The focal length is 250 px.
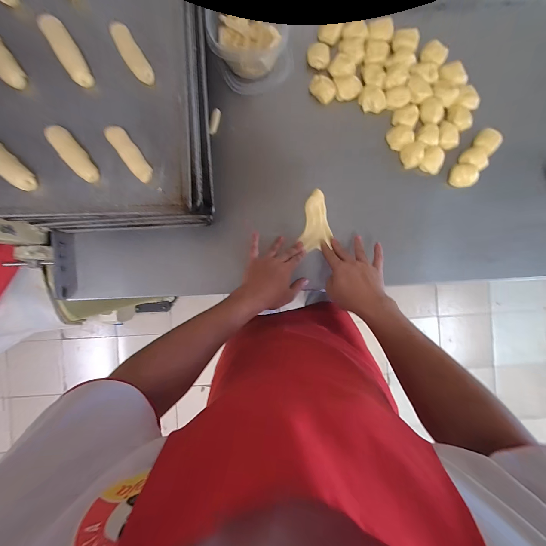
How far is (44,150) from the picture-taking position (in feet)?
1.21

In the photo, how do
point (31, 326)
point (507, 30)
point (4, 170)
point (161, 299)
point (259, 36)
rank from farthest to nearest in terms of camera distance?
point (161, 299) > point (31, 326) > point (507, 30) > point (259, 36) > point (4, 170)

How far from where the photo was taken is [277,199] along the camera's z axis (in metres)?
0.74

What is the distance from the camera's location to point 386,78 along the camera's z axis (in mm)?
543

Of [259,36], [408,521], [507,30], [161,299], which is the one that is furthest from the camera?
[161,299]

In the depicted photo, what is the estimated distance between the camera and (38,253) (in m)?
0.53

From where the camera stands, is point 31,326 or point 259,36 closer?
point 259,36

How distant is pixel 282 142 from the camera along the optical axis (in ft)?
2.18

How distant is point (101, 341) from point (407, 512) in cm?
167.6

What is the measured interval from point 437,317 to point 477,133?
3.792 feet

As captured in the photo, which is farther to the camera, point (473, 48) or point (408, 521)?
point (473, 48)

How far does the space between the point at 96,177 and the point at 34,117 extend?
0.13 m

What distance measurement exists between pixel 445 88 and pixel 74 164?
2.371 ft

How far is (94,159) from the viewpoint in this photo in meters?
0.38

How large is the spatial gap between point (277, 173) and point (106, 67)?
0.42m

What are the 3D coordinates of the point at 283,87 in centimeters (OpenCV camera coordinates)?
(2.4, -43.4, 58.4)

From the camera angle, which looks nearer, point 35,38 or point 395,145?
point 35,38

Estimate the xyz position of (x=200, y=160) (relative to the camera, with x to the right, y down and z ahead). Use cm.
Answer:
(-12.2, -19.0, 42.2)

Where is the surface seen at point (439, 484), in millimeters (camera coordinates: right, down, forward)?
(114, 145, 170)

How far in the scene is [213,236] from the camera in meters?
0.82

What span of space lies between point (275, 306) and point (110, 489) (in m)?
0.32

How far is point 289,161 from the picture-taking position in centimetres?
69.0

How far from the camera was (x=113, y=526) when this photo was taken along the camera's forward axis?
146 millimetres
